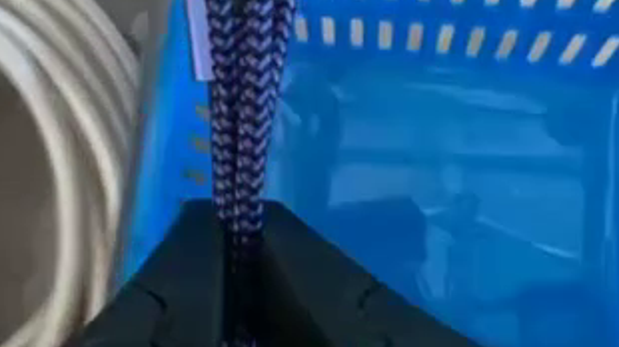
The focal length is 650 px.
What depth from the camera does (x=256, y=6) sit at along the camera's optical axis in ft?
0.279

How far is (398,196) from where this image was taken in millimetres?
175

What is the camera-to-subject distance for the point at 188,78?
129mm

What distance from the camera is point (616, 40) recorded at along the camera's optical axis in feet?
0.520

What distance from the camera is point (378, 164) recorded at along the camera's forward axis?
0.576 feet

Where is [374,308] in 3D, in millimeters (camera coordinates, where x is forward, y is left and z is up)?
(73, -6, -14)

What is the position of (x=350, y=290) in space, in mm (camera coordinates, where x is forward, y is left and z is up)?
(77, -4, -13)

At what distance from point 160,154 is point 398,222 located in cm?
7.4

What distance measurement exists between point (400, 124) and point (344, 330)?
11.3 centimetres

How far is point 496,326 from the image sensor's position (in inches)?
6.67

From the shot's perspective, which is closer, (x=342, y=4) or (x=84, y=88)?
(x=84, y=88)

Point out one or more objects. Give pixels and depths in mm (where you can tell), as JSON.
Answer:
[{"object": "blue braided USB cable", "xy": [238, 0]}, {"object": "blue basket", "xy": [480, 162], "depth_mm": 174}]

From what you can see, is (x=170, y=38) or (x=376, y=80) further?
(x=376, y=80)

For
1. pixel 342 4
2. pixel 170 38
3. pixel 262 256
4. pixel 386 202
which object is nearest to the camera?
pixel 262 256

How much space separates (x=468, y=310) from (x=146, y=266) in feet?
0.362

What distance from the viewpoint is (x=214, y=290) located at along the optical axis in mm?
74

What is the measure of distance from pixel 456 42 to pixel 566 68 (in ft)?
0.089

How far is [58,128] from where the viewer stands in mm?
130
